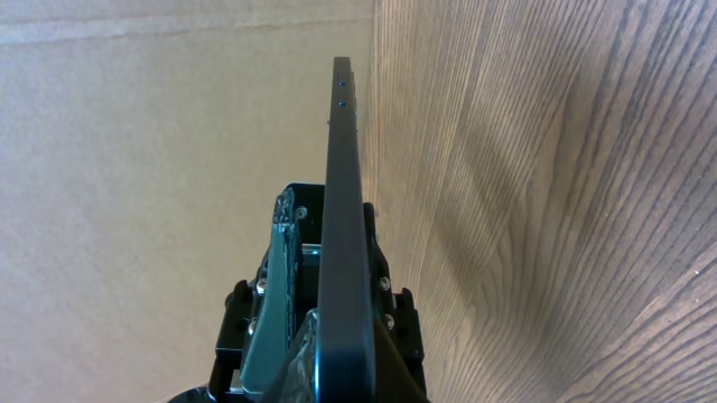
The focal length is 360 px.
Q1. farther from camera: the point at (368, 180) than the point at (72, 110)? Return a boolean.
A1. True

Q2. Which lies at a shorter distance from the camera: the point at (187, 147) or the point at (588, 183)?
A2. point at (588, 183)

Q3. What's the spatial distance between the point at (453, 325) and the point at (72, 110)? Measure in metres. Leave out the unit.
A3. 0.487

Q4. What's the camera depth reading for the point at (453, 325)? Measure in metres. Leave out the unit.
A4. 0.477

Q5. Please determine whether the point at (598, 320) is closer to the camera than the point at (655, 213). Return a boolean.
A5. False

